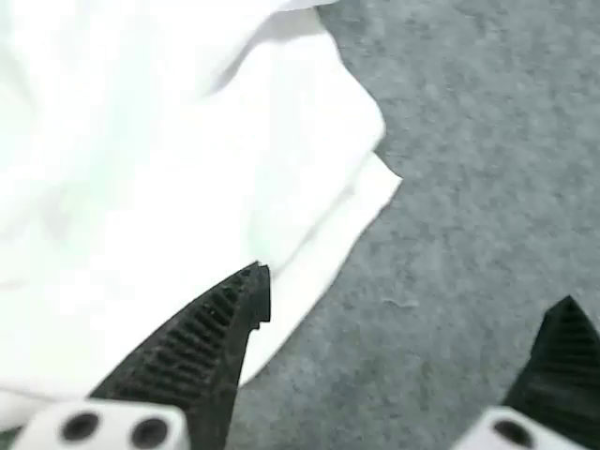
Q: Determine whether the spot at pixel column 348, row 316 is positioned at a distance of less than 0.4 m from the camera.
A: yes
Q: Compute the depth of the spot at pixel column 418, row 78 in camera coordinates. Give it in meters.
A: roughly 0.221 m
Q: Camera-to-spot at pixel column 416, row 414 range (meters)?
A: roughly 0.225 m
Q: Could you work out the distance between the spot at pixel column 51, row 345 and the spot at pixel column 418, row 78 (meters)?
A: roughly 0.221 m
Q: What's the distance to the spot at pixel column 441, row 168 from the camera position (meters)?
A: roughly 0.222 m
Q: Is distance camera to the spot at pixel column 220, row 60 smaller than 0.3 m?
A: yes
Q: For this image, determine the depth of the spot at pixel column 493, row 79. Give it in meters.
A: roughly 0.225 m
